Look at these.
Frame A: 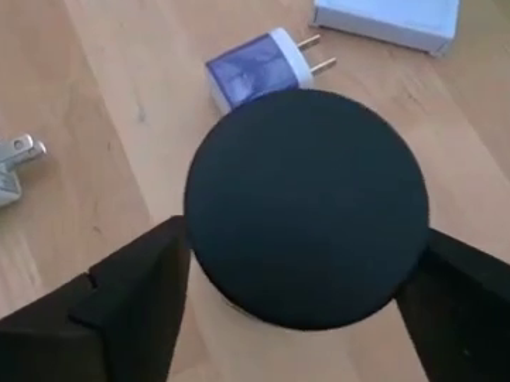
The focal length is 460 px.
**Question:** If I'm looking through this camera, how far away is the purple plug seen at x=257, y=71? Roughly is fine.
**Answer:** 0.17 meters

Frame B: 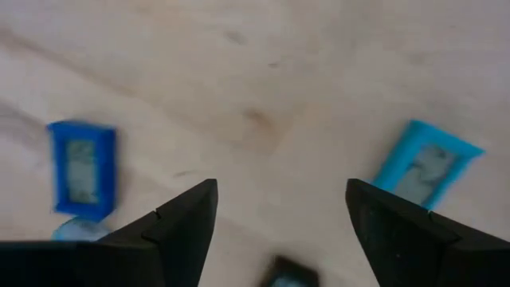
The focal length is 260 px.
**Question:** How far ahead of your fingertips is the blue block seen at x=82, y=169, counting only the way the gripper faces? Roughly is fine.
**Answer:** 0.06 meters

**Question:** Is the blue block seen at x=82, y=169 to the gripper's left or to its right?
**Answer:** left

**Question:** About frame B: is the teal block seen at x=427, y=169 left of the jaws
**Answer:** no

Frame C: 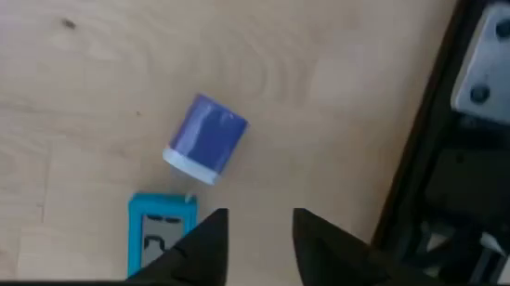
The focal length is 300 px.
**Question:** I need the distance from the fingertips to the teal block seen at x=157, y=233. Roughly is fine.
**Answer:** 0.08 meters

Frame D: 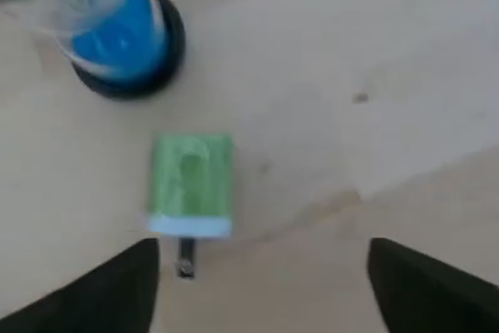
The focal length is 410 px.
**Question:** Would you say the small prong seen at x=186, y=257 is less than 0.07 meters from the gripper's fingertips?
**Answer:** yes

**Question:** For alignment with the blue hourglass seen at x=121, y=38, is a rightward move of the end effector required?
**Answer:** no

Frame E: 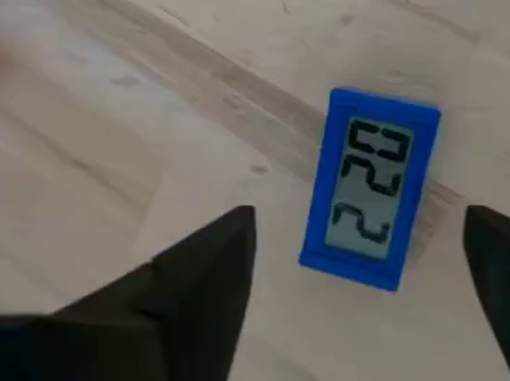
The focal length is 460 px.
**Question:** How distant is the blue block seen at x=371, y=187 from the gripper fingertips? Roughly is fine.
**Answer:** 0.04 meters

